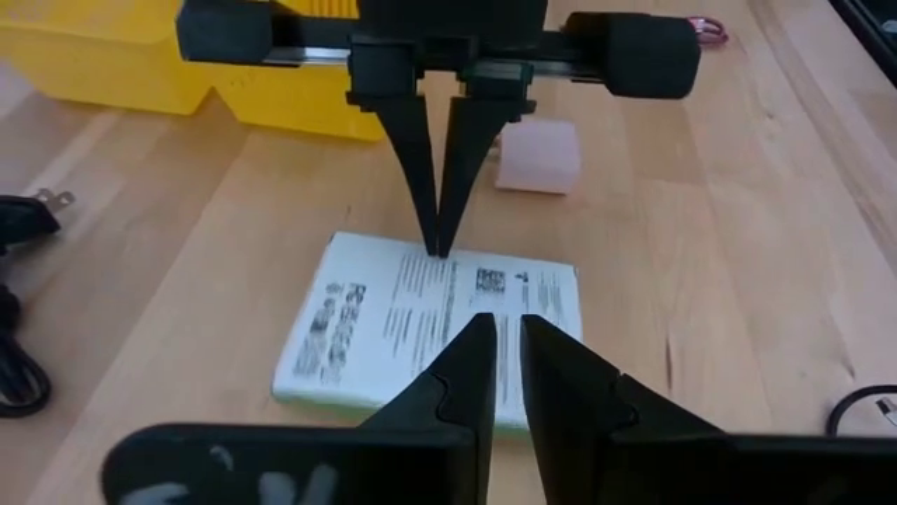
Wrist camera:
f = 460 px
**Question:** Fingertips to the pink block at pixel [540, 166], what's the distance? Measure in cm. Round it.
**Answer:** about 15 cm

